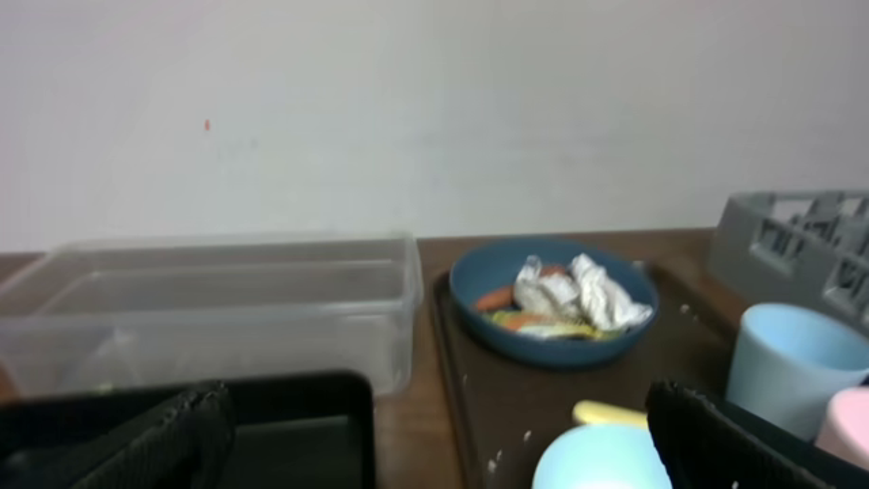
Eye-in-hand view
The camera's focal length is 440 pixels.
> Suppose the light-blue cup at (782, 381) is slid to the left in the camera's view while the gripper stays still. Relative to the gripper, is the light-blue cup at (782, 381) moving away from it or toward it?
Toward it
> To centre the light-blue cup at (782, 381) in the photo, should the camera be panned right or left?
Right
